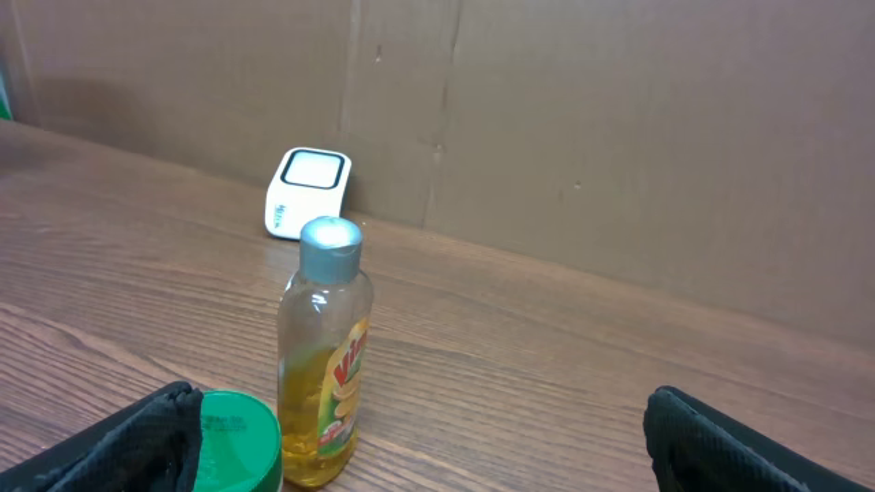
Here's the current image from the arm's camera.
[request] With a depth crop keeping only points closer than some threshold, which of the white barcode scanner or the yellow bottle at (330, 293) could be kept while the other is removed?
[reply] The yellow bottle.
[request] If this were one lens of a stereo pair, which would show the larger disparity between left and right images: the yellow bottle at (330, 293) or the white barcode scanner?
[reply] The yellow bottle.
